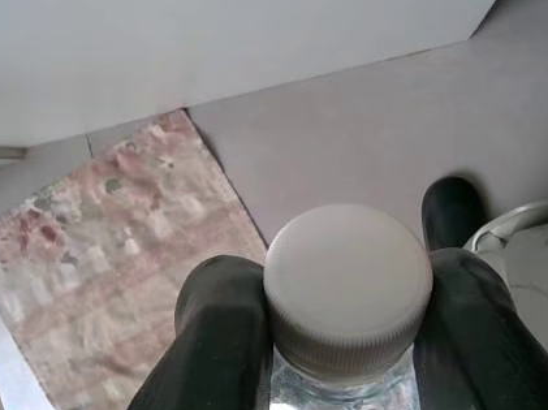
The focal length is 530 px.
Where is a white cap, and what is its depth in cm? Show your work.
Pixel: (348, 277)
Edge pixels: (348, 205), (348, 383)
Size in the image = 383 - 205 = 178 px
True size ~ 3.0 cm
Distance from the camera = focal length * true size / size in the image = 530 * 3.0 / 178 = 8.9 cm
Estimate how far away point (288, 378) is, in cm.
10.0
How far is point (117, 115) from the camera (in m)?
0.62
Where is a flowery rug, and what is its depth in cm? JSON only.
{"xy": [85, 266], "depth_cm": 73.2}
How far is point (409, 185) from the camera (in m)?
0.63
